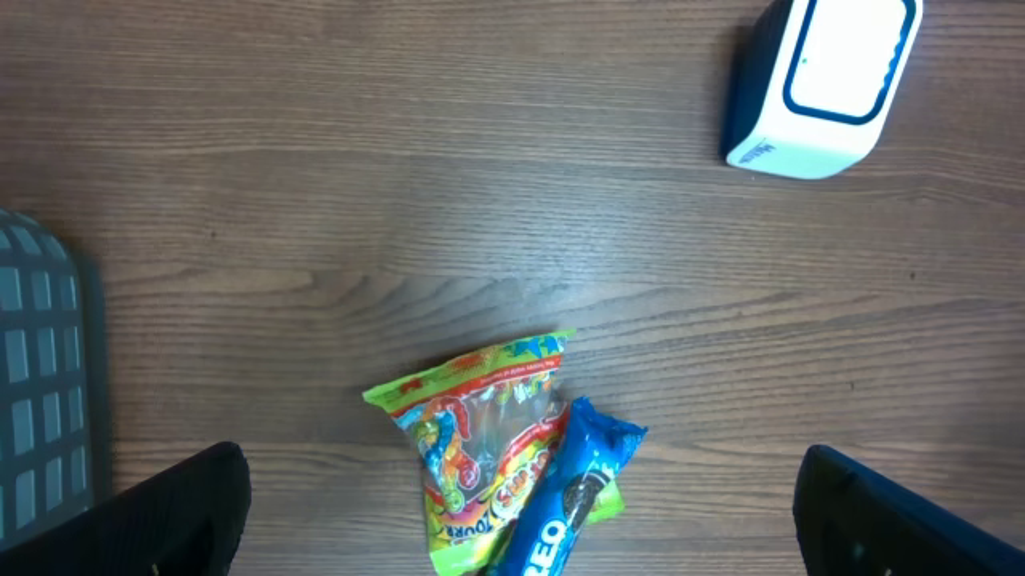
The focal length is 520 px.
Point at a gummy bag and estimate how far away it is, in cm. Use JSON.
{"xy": [478, 410], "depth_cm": 32.9}
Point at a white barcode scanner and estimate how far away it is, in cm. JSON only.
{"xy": [824, 58], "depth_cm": 34.0}
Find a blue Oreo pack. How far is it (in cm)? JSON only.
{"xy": [602, 439], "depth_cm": 34.2}
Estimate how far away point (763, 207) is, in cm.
41.3
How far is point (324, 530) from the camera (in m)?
0.371
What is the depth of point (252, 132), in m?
0.374
